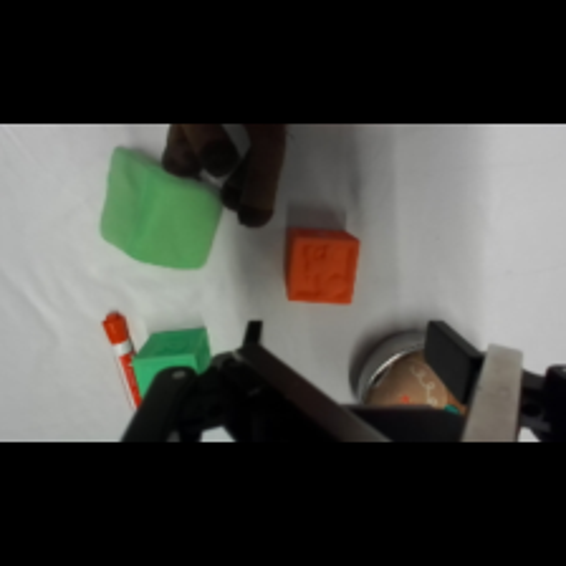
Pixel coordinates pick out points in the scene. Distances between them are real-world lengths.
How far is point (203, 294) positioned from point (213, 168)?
0.130m

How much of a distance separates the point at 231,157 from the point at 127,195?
0.091 metres

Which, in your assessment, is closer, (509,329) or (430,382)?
(430,382)

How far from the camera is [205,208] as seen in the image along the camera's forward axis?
25.8cm

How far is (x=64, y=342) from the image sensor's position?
31.3 cm

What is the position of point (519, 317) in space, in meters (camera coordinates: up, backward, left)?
(-0.032, -0.325, -0.250)

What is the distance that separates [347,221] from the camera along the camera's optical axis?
288 mm

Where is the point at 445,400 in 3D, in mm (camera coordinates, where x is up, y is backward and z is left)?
(-99, -267, -141)

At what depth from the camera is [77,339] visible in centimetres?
31.2

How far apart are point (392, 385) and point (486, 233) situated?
0.173 meters

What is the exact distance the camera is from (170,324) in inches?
12.25

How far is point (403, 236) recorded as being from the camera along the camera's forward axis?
11.58 inches

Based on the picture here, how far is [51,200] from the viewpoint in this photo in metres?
0.272

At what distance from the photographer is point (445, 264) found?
11.98 inches

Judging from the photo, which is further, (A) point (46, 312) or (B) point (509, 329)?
(B) point (509, 329)

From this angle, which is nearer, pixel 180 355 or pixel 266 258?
pixel 180 355

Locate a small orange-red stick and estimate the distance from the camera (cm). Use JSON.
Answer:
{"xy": [120, 355], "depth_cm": 30.4}

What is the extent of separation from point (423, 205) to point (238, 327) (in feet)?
0.704

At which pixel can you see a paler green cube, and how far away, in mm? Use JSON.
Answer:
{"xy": [157, 208], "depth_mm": 235}
